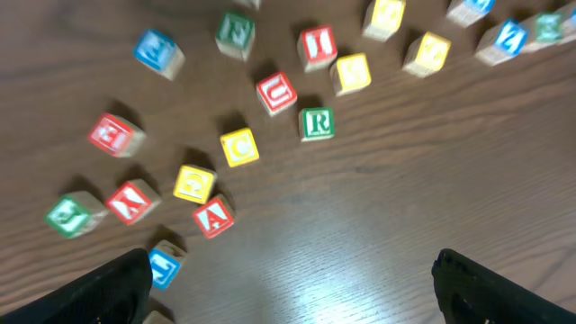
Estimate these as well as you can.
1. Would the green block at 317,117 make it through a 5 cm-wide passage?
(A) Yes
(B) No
A
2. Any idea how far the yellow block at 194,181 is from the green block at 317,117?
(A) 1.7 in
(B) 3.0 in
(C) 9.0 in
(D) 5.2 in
D
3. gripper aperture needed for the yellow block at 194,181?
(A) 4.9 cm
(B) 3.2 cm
B
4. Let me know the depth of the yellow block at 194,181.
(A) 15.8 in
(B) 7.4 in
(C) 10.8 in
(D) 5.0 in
C
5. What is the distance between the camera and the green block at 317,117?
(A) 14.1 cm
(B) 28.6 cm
B
